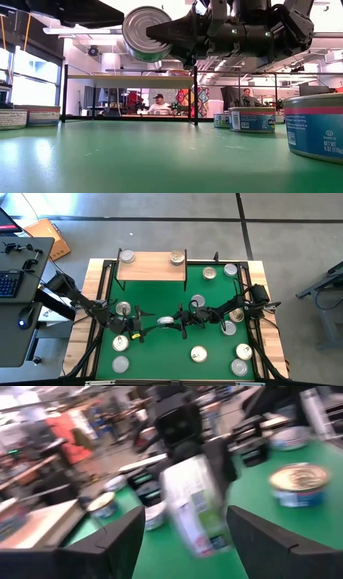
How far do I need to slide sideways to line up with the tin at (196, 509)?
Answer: right by 0.5 cm
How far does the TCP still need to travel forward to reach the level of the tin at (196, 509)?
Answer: 0.7 cm
